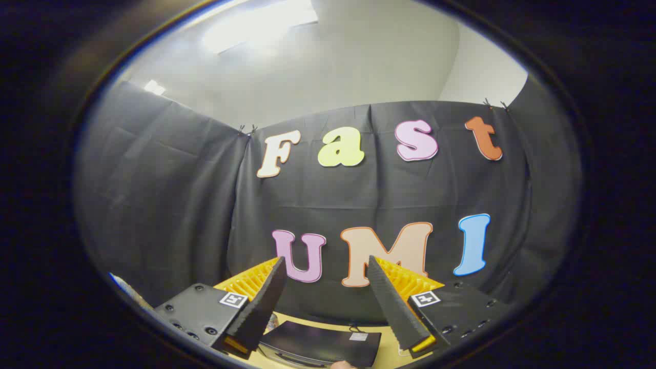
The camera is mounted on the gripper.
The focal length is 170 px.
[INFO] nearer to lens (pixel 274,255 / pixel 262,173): Pixel 274,255.
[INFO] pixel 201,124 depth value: 77.3 cm.
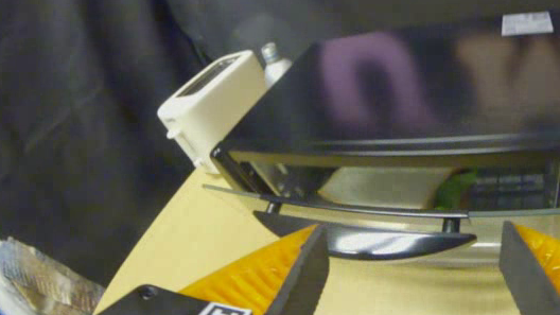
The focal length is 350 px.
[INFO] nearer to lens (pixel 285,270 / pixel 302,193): Pixel 285,270.
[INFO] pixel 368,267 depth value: 33.0 cm.
